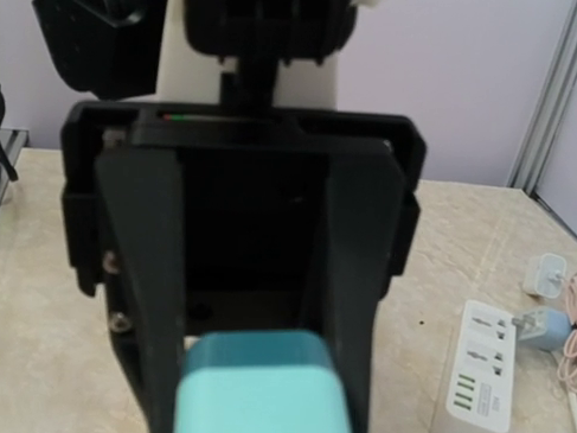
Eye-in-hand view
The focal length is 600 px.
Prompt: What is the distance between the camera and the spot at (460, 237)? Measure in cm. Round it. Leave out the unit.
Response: 71

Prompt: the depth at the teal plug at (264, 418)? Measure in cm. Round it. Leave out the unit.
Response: 8

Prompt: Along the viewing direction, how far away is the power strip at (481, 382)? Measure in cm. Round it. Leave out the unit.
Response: 44

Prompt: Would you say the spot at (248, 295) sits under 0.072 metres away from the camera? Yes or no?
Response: No.

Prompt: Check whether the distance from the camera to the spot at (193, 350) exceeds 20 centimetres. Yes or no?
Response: No.

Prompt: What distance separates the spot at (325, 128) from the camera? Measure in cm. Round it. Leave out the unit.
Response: 17

